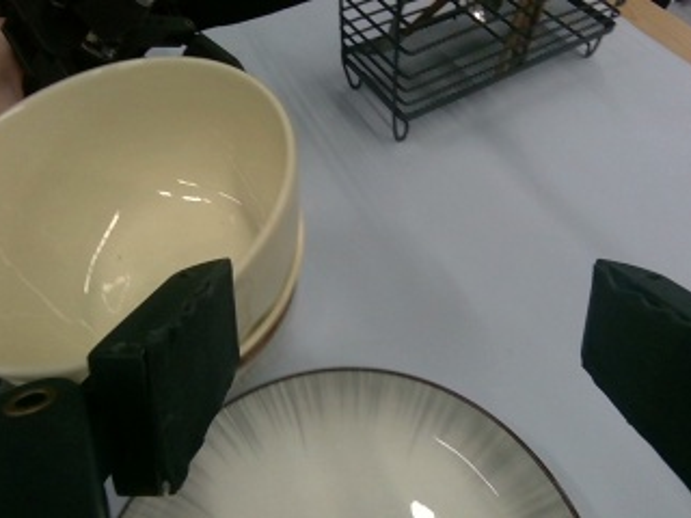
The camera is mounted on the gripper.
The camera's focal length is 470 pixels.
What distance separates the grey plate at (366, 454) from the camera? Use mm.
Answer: 204
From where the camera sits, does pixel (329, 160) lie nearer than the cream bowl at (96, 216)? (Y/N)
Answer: N.
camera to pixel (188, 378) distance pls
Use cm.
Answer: 7.6
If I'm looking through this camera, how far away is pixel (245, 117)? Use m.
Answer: 0.186
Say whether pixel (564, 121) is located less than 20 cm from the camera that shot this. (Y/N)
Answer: N.
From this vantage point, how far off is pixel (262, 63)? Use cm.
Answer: 37.0
